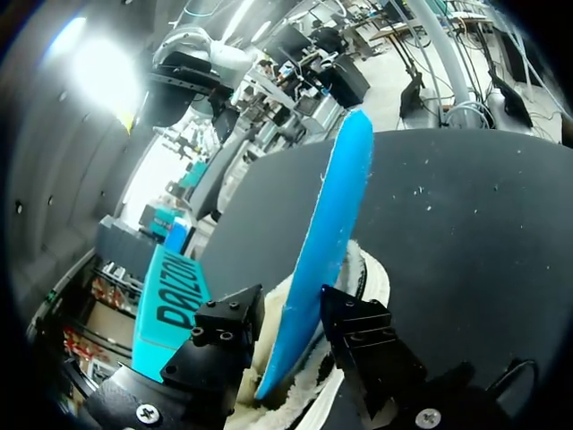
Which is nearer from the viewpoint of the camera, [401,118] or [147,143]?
[401,118]

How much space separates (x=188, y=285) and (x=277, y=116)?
2.310 metres

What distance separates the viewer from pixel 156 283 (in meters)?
0.286

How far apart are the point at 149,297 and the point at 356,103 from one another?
2264 millimetres

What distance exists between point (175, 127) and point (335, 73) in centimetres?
158.9

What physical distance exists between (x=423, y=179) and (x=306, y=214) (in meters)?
0.169

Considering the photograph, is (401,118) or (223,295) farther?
(401,118)

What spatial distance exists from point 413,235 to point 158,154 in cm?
531.0

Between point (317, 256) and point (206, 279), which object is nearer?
point (317, 256)

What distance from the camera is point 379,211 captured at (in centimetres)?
18.9

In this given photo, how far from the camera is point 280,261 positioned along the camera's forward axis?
0.272 m

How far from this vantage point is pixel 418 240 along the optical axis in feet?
0.468

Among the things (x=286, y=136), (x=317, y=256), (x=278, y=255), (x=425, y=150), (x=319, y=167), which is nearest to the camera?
(x=317, y=256)

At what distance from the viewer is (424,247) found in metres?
0.135

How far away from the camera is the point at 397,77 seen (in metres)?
1.427

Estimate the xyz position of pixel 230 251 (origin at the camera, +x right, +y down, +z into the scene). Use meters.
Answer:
(-0.143, 0.071, 0.419)

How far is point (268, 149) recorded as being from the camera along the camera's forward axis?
2992 mm

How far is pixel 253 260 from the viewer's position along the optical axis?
325 millimetres

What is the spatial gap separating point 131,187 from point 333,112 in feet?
15.889

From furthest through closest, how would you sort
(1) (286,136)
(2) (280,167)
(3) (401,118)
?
1. (1) (286,136)
2. (3) (401,118)
3. (2) (280,167)

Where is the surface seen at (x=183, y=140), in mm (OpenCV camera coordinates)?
(-809, -597, 1143)

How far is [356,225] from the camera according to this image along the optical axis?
20.4 cm

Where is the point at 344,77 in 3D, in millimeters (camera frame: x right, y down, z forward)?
(535, -1473, 1483)
